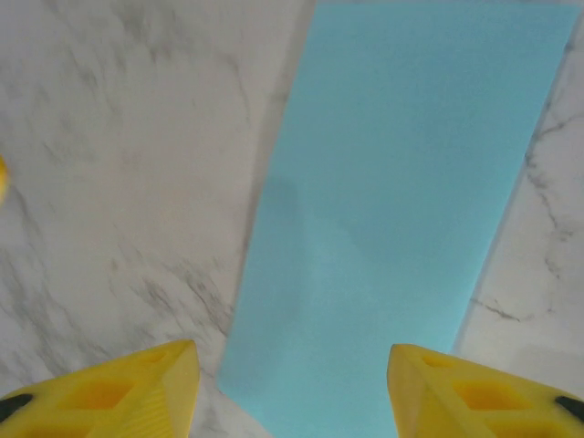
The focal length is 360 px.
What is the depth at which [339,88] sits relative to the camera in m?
0.158

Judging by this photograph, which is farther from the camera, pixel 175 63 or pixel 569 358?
pixel 175 63

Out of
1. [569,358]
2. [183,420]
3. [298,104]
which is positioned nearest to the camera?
[183,420]

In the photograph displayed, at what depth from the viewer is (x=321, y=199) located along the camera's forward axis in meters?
0.161

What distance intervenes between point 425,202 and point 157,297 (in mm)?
161

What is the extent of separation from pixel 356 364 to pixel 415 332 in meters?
0.029

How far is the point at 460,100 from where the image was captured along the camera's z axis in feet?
0.437

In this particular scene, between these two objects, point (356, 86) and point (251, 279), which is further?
point (251, 279)

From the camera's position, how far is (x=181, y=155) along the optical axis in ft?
0.680

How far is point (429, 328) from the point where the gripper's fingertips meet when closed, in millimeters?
67

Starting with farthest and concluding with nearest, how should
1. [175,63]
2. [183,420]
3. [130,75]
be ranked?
[130,75] → [175,63] → [183,420]

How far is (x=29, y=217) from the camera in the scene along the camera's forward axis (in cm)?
29.6

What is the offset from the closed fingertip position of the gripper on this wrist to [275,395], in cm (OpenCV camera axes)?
(-0.8, 4.6, 7.6)

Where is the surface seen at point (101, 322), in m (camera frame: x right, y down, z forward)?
(-0.128, 0.068, 0.240)

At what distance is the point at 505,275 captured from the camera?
12.4 centimetres

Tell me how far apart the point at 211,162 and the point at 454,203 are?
0.124 metres

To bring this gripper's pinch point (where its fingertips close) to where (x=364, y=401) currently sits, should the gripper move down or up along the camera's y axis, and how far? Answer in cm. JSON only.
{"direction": "down", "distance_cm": 3.8}

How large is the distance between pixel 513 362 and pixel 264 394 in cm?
10.9

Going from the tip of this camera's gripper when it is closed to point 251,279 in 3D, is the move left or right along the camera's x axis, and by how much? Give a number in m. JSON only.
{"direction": "left", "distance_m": 0.021}

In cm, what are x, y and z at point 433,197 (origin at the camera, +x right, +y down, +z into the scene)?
(5.4, -0.9, 13.7)

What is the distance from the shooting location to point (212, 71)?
19.7cm

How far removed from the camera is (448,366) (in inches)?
2.97

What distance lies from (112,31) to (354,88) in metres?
0.191

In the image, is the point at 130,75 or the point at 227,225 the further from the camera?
the point at 130,75

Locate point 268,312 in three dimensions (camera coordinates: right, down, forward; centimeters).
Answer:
(-1.1, 4.4, 17.3)

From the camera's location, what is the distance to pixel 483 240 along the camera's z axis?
0.128m

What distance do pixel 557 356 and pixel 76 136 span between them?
1.007 ft
